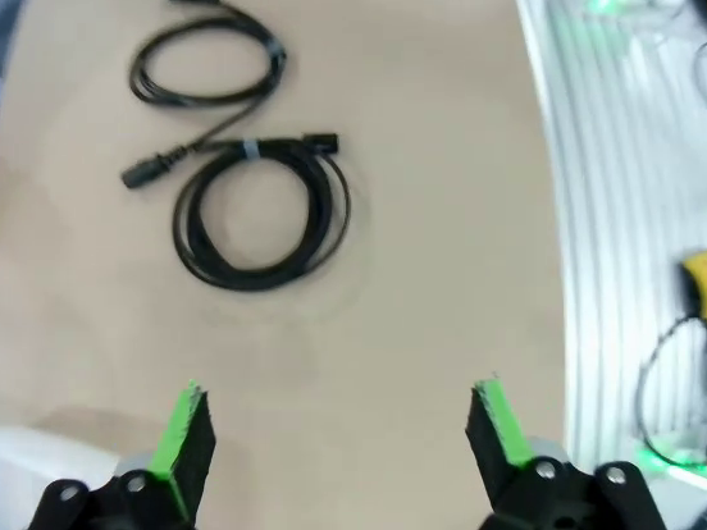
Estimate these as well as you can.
1. Give me the depth of point x=131, y=164. (Unit: centimetres)
About 39.7cm.
2. Which is closer: point x=227, y=443, point x=615, y=287?
Point x=227, y=443 sits closer.
3. What's the depth of point x=706, y=512 in this frame (centimetres)?
Around 35.2cm.
4. Farther one, point x=185, y=347 or point x=620, y=200?
I'd go with point x=620, y=200.
5. So how far away from us is point x=407, y=27 in this picture (centimetres)?
The camera is 40.3cm from point x=407, y=27.
6. Give me the direct distance from point x=620, y=200 to point x=185, y=347. (Unit: centimetres)
About 53.0cm, straight-line.
